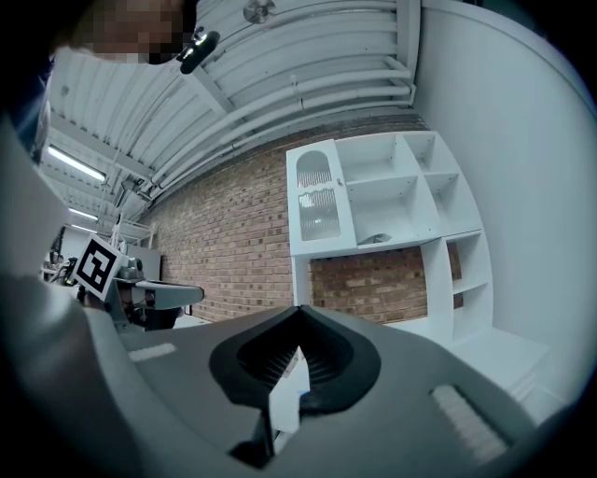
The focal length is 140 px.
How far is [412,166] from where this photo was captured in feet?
1.92

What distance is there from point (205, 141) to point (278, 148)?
0.87m

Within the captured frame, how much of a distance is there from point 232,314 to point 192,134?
2.17m

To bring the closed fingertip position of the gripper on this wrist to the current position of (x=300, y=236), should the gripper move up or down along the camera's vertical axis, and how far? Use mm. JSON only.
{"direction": "up", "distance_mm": 55}

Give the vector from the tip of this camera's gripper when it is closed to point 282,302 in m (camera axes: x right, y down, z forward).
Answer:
(-0.129, 0.399, 0.822)

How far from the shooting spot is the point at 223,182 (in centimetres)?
142.0

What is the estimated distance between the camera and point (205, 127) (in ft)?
4.18

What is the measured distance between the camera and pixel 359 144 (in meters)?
0.74

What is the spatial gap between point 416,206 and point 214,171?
2.09 meters

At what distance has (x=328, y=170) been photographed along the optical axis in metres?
0.69

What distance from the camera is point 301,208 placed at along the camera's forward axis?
683 millimetres

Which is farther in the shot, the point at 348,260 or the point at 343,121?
the point at 343,121

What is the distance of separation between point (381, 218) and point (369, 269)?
317mm

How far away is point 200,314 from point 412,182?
2.00 m

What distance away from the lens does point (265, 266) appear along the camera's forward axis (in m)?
1.03

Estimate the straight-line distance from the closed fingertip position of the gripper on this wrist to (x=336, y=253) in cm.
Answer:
61.3

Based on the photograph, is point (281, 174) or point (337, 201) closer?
point (337, 201)

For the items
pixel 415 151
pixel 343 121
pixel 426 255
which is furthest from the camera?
pixel 343 121

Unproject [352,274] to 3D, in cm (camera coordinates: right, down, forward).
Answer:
(31.3, 23.6, 83.7)

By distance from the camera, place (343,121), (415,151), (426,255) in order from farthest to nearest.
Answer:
(343,121), (415,151), (426,255)

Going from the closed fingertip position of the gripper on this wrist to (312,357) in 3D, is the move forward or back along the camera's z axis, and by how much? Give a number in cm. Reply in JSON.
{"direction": "back", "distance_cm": 2.0}

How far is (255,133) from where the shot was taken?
1.23 meters

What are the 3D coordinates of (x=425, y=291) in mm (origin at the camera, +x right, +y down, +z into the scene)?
(764, 337, 673)

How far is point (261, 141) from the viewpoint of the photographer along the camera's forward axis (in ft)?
4.45

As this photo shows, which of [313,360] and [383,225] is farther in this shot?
[383,225]

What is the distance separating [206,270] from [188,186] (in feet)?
4.62

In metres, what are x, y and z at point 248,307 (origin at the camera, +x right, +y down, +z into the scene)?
(-0.412, 0.547, 0.992)
